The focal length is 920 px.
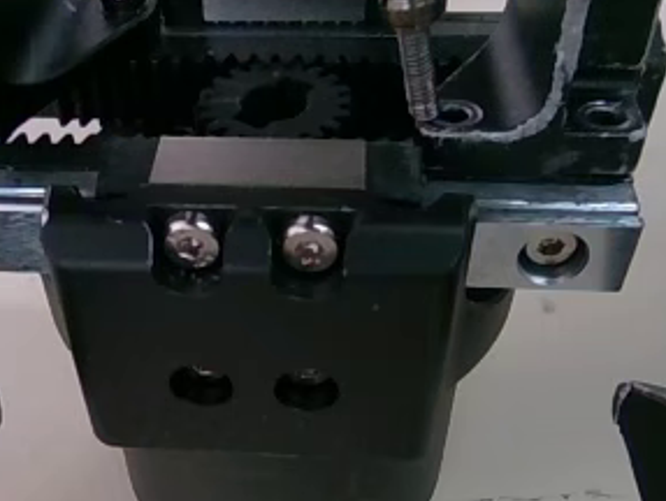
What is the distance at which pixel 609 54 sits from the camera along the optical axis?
8.2cm

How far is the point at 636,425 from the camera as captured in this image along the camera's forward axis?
101 millimetres

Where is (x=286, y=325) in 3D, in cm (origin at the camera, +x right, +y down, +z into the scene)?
(-0.4, 0.7, 8.0)

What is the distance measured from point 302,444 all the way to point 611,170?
3.8 cm

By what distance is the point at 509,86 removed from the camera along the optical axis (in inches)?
3.50

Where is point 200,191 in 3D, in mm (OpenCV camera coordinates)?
(-11, -5, 78)

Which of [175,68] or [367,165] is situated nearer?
[367,165]

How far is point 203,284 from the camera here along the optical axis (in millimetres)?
78

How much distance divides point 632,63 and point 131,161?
4.4cm

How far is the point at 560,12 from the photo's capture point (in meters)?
0.080

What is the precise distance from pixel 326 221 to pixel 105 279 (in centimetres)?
1.9

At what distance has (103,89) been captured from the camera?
4.05 inches

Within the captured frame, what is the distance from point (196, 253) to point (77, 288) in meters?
0.011

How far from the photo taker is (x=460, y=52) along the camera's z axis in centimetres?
10.4

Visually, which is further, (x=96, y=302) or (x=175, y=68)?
(x=175, y=68)

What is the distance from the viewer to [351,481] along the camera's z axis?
4.21 inches

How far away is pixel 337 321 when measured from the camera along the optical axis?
79 mm

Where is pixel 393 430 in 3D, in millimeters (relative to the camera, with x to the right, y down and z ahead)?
(6, 18, 88)

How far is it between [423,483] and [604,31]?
0.063m
